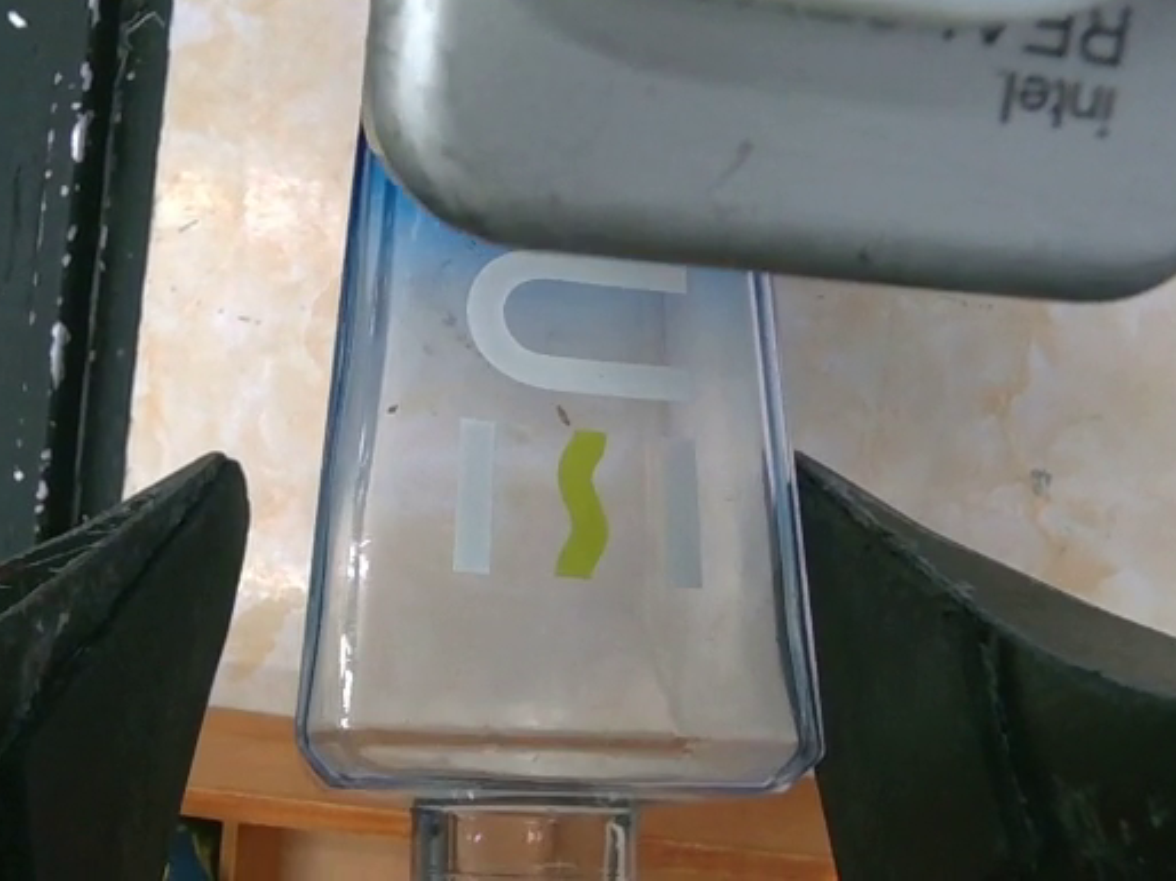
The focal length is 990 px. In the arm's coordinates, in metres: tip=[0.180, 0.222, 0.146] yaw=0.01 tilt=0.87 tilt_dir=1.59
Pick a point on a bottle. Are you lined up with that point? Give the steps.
Bottle: pixel (561, 641)
Spot straight below the gripper: (505, 475)
Error right in the picture ≈ 0.007 m
Error up in the picture ≈ -0.014 m
Picture right, in the arm's axes = (cos(yaw), sin(yaw)) = (cos(0.01), sin(0.01)) = (1.000, 0.010)
Picture up, in the arm's axes = (-sin(yaw), cos(yaw)) = (-0.010, 1.000)
Move = error right × picture right + error up × picture up = 0.007 × (1.000, 0.010) + (-0.014) × (-0.010, 1.000) = (0.007, -0.014) m
Goal = tip + move = (0.180, 0.222) + (0.007, -0.014) = (0.187, 0.208) m
Distance to move = √(0.007² + (-0.014)²) = 0.016 m
Lined up (within 0.02 m)? 0.016 < 0.02, so yes
